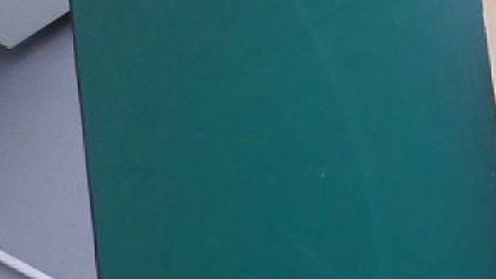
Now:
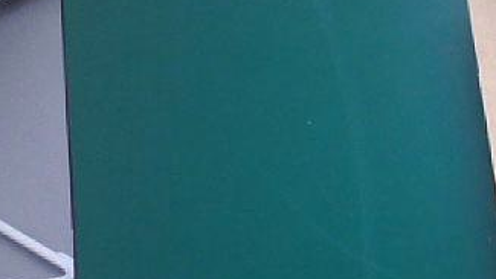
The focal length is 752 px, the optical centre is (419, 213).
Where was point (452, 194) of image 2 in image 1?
[463, 238]
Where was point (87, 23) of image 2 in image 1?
[103, 86]
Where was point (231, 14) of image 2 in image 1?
[240, 71]
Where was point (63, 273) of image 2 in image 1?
out of view
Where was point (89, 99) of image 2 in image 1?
[108, 160]
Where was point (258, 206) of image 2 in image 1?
[276, 257]
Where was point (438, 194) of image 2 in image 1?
[450, 239]
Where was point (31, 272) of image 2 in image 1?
out of view
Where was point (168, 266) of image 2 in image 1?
out of view
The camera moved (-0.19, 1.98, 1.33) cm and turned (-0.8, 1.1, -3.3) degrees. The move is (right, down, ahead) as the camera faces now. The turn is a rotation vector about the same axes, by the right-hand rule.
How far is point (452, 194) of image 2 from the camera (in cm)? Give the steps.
In image 1: (463, 238)
Lens distortion: small
Without the rotation = (463, 238) rotated by (0.8, -1.1, 3.3) degrees = (447, 230)
Shift in y = 230 - 194 = 36 px
Pixels from centre = 230 - 213 = 17 px
Depth = (focal length * move down - pixels from centre * move ahead) / shift = (752 * 1.98 - 17 * 1.33) / 36 = (1488.96 - 22.61) / 36 = 1466.35 / 36 = 40.7 cm
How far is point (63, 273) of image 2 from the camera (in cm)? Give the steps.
In image 1: out of view, so can't triangulate
Depth ≈ 154.6 cm
